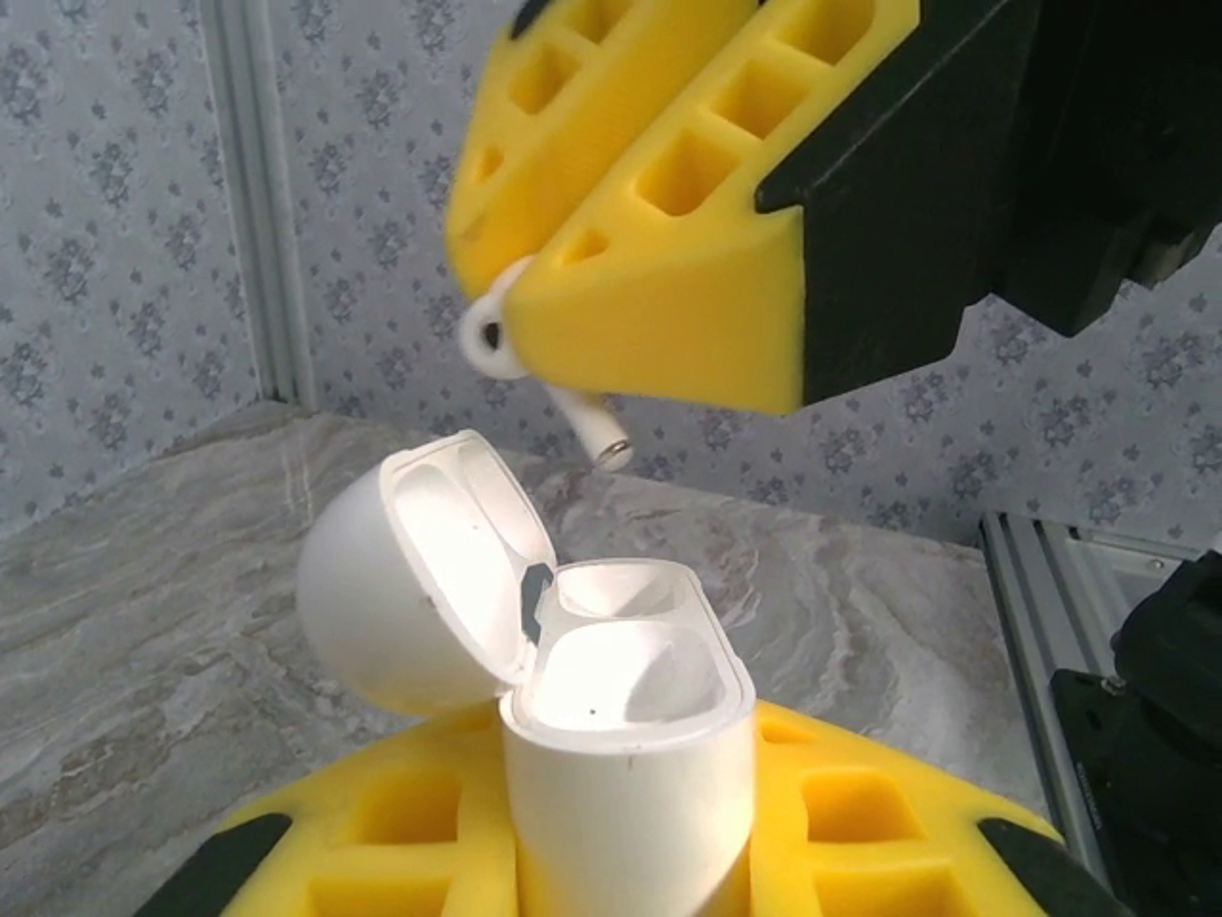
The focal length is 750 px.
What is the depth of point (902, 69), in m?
0.08
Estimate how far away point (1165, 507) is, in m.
0.64
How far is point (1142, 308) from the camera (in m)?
0.58
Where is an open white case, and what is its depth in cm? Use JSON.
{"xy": [623, 765], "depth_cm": 5.3}
